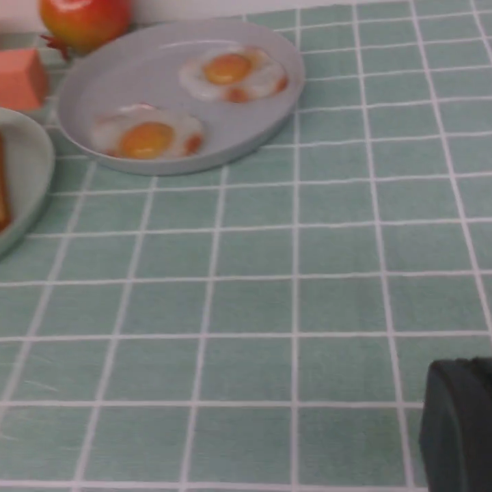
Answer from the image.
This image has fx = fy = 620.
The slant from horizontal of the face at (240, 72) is 3°.
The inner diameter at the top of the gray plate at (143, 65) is 7 inches.
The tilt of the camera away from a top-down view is 45°.
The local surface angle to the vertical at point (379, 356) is 90°.
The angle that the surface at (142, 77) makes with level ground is 2°.
